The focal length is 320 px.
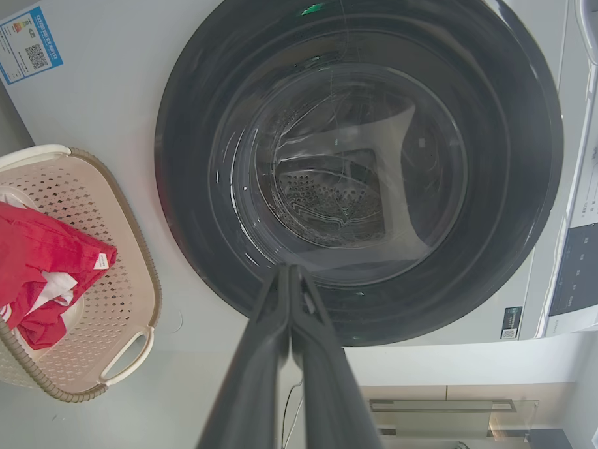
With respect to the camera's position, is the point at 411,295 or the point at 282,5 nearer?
the point at 282,5

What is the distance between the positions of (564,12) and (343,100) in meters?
0.22

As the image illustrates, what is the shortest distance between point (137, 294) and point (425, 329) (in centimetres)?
42.8

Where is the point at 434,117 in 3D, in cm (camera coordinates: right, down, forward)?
(16.0, -12.6, 38.8)

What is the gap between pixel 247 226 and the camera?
1.524 ft

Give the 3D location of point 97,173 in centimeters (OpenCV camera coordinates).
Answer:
(-26.8, -6.8, 41.3)

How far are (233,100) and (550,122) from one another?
1.040 ft

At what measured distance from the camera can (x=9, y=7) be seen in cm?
36.7

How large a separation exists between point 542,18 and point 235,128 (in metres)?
0.33

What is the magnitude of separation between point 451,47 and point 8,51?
509mm

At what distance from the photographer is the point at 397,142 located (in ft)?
1.37

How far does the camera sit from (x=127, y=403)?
588 millimetres

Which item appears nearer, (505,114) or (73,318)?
(505,114)

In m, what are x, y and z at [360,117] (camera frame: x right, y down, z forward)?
(0.078, -0.136, 0.418)

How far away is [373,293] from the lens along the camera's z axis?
1.476ft

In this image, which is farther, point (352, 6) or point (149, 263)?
point (149, 263)

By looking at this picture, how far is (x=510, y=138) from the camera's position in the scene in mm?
330

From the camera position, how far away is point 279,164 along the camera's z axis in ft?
1.50

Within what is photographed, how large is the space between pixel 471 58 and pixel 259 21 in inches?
8.29

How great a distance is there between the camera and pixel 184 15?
345mm

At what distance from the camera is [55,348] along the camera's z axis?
0.43 meters
